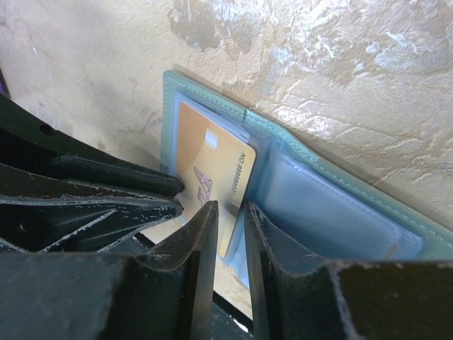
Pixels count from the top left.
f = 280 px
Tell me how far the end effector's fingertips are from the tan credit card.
It's 0.027 m.

